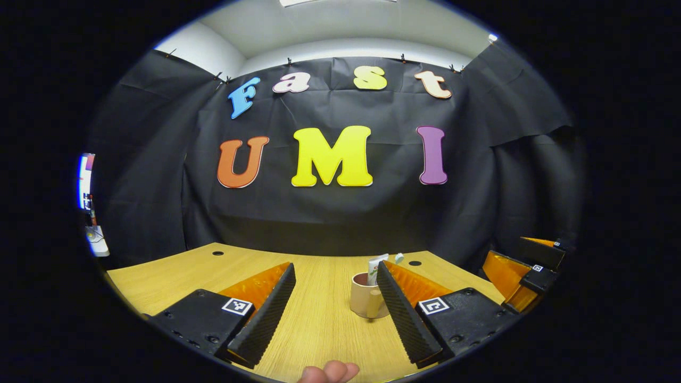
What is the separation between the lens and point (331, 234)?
1.853 feet

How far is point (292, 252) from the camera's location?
0.562 meters

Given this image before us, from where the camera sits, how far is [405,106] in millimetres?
515

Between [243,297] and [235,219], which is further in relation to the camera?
[235,219]

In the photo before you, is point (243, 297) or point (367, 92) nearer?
point (243, 297)

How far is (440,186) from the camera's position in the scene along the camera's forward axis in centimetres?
53.6

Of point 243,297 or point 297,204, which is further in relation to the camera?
point 297,204

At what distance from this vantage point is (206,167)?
0.565 m

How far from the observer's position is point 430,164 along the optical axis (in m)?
0.530

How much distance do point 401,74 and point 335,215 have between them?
2.261 feet

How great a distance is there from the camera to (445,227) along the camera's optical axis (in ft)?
1.754

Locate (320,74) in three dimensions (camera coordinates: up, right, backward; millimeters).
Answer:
(545, -72, -516)

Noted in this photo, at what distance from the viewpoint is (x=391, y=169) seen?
548mm

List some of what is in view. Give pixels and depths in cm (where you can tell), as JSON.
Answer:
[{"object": "toothbrush", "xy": [399, 258]}, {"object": "beige cup", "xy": [366, 301], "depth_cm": 24.8}, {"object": "wooden desktop", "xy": [319, 324]}, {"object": "white toothpaste tube", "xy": [373, 268]}]

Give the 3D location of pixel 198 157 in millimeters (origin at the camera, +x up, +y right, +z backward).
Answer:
(185, -613, -542)

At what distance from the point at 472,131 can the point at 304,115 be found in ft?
2.155

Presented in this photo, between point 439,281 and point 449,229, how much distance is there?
25.9 cm

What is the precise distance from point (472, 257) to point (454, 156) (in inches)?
18.27
